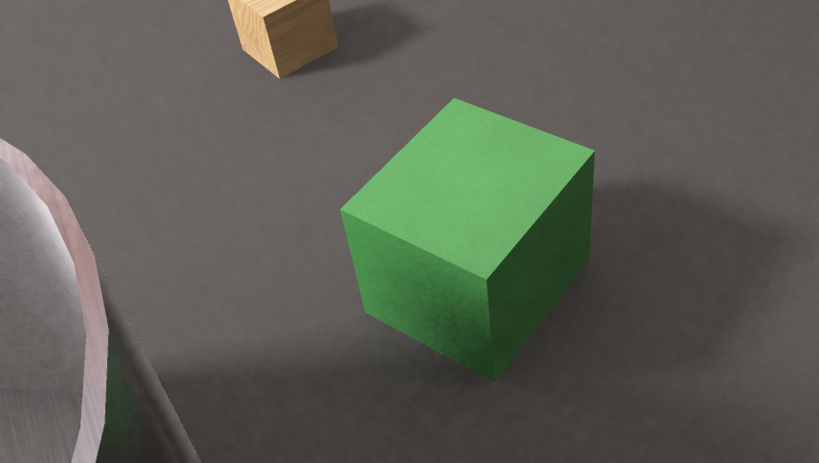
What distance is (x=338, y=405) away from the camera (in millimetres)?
219

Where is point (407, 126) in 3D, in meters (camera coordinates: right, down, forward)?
(-0.001, -0.034, 0.287)

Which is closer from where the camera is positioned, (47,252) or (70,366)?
(47,252)

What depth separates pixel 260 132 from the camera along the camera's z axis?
294 mm

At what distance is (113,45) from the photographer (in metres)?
0.339

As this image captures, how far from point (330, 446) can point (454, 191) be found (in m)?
0.067

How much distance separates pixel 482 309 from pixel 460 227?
0.019 metres

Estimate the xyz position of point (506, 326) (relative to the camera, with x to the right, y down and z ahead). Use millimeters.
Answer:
(23, 22, 210)

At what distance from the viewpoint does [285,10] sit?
0.298m

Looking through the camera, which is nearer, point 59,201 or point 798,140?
point 59,201

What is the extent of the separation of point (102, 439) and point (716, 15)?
26.5cm

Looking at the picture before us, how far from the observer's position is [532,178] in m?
0.209

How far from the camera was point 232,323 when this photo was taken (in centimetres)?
24.1

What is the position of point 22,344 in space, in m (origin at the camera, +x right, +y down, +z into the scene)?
(-0.091, 0.027, 0.212)

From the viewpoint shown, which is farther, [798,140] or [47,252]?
[798,140]

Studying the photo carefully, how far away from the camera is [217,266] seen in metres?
0.255

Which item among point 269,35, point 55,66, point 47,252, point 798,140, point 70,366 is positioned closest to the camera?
point 47,252

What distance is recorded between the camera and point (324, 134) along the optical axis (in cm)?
29.0

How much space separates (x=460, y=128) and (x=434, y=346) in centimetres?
5.5

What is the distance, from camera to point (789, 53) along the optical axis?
29.1 centimetres

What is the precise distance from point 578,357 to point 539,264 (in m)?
0.027

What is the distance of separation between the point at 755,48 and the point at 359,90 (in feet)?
0.430

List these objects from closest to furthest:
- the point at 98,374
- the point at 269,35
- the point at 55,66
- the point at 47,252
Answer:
the point at 98,374 → the point at 47,252 → the point at 269,35 → the point at 55,66
